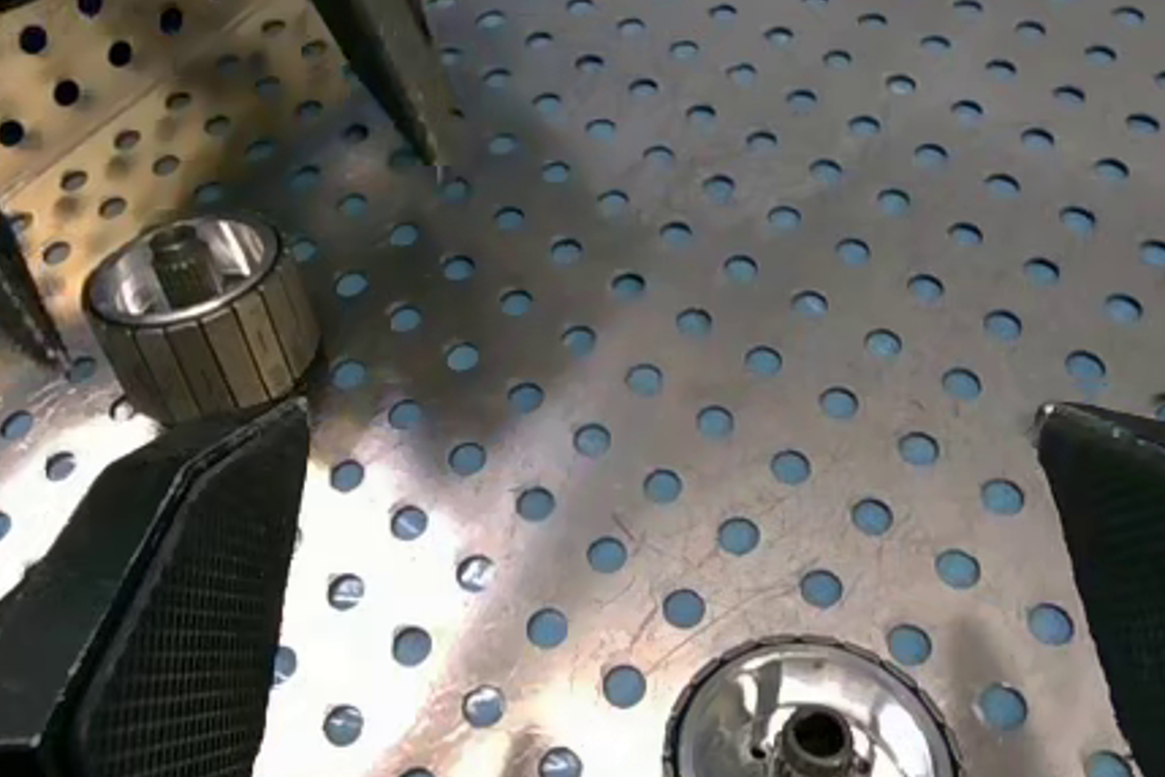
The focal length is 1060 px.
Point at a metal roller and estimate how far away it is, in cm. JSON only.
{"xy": [202, 319], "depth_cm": 17.8}
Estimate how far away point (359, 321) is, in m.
0.212
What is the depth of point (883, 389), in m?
0.190
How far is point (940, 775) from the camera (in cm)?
13.2
